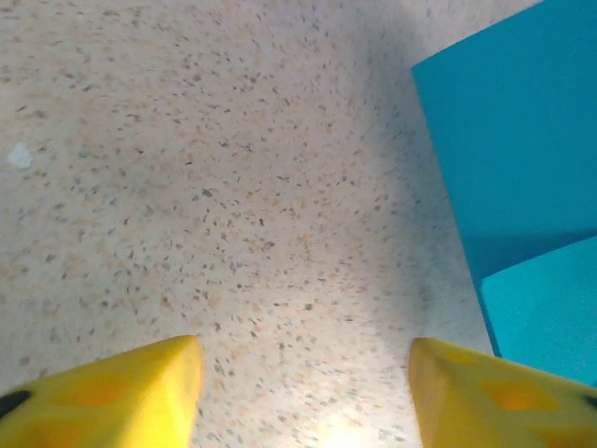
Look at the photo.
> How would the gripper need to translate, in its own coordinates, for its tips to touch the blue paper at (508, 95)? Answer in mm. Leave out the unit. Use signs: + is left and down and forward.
[-94, -50, +109]
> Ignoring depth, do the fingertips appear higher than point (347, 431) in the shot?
yes
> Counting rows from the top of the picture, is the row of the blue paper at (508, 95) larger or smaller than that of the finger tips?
smaller
